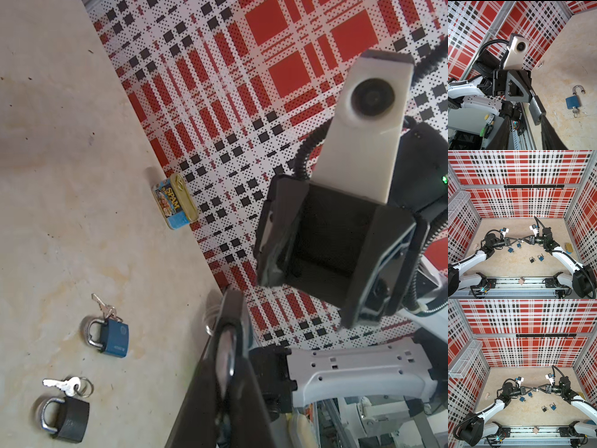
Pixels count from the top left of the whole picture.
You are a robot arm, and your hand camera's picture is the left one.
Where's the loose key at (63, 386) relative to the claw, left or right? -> To center on the loose key at (63, 386), the arm must translate left.
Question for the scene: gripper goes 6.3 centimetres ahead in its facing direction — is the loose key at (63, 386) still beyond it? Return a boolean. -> true
